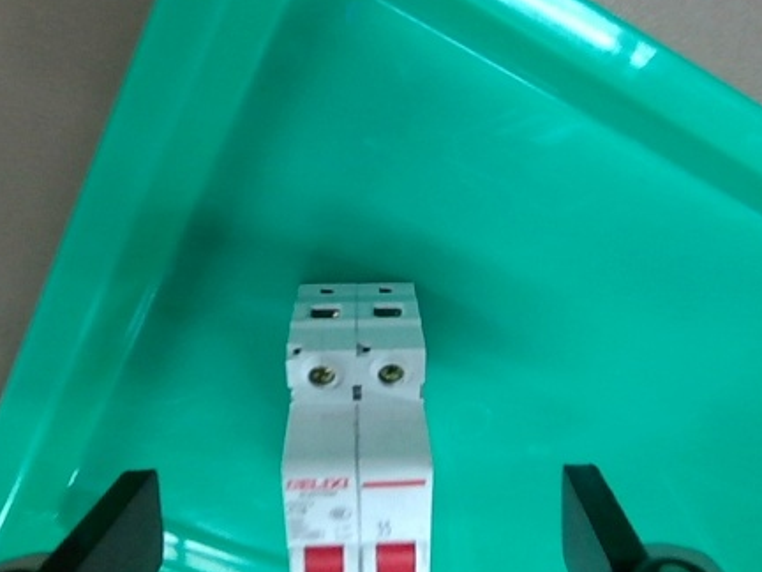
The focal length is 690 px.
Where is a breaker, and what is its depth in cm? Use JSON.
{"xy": [357, 449], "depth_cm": 16.1}
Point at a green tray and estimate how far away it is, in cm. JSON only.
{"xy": [685, 246], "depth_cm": 21.2}
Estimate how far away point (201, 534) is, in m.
0.244
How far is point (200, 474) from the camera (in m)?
0.234
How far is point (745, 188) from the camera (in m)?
0.202
